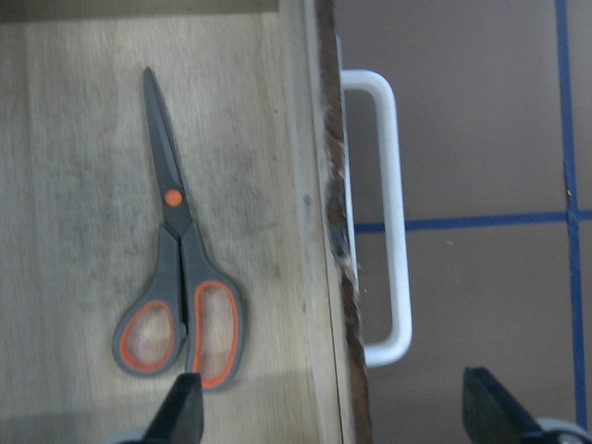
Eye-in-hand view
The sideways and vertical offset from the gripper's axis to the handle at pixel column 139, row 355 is 109 millimetres to the left and 33 millimetres down.
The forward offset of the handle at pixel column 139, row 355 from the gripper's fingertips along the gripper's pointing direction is 96 millimetres.
